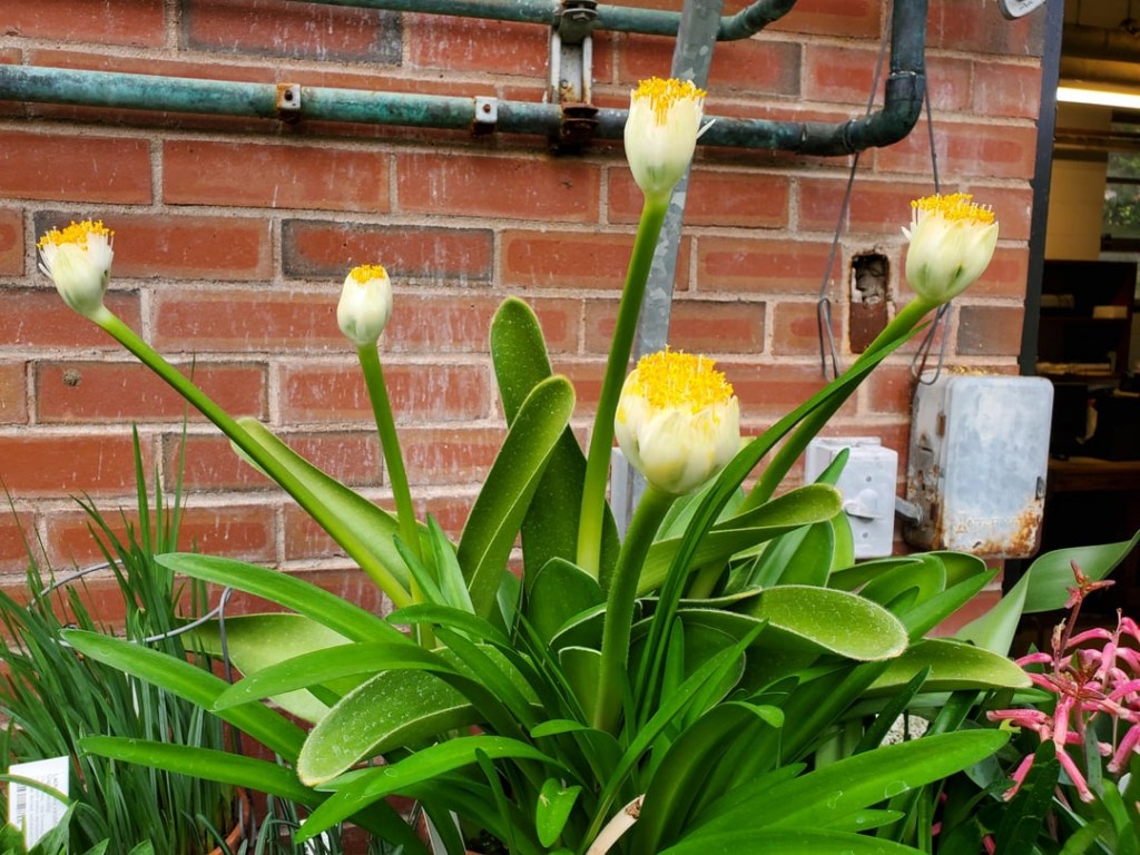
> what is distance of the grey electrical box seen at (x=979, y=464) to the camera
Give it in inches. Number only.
48.7
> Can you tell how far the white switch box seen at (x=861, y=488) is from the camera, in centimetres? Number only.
122.4
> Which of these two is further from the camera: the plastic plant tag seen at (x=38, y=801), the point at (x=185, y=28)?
point at (x=185, y=28)
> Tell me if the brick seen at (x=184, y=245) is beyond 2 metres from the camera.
No.
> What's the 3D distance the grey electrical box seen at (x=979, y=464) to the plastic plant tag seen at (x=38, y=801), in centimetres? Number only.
87.3
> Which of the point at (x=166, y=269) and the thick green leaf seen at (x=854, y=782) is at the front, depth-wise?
thick green leaf seen at (x=854, y=782)
